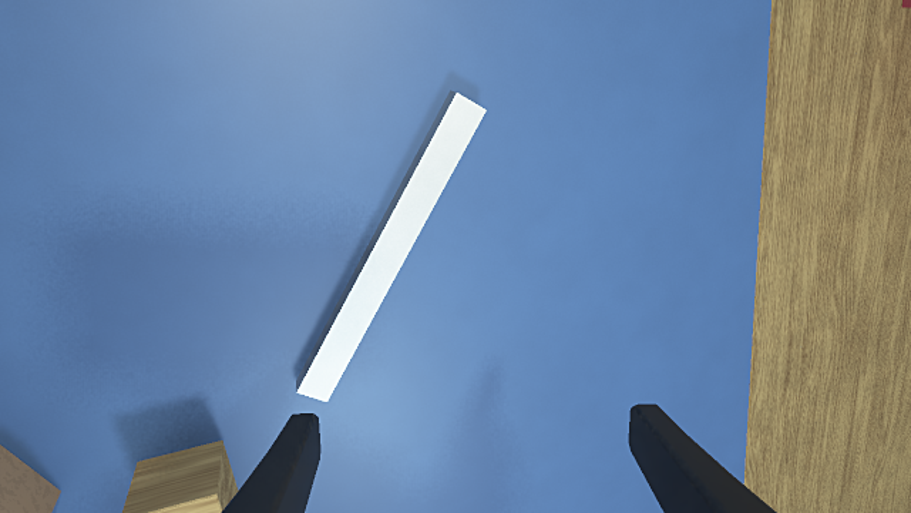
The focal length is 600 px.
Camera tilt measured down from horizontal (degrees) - 64°
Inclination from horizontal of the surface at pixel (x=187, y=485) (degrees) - 90°
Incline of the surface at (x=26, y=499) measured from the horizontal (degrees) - 90°
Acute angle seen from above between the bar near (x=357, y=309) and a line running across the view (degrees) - 60°
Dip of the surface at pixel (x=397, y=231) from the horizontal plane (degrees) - 0°
